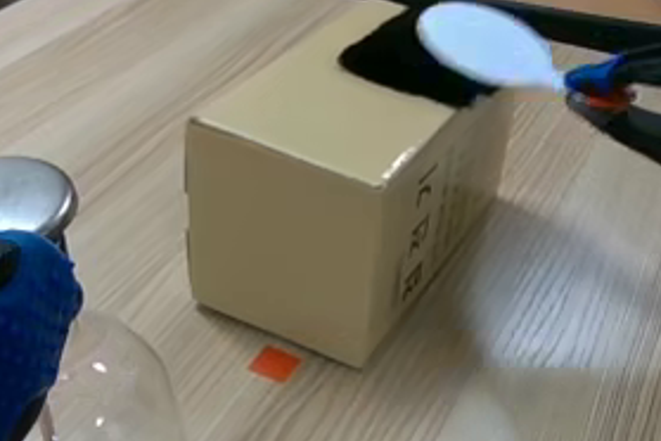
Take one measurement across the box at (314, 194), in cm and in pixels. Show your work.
Actual span ≈ 13.7 cm
Edge pixels: (220, 310), (399, 92)
Apparent span = √((399 − 220)² + (310 − 92)²) = 282 px
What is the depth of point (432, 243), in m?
0.47
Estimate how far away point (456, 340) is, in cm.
46.1
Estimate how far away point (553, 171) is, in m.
0.59
